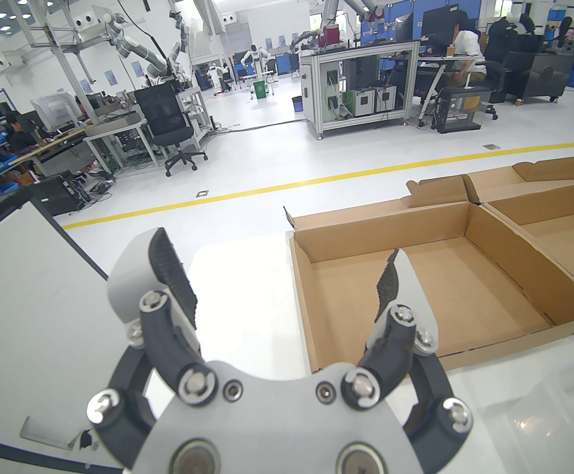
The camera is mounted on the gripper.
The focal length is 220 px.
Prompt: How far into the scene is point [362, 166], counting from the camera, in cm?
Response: around 227 centimetres

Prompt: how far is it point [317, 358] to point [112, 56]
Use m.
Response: around 5.53 metres

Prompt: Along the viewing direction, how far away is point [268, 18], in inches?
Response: around 178 inches

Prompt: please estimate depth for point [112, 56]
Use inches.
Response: around 135 inches

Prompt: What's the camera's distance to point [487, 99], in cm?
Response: around 244 centimetres

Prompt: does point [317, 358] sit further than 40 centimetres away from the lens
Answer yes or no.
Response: no

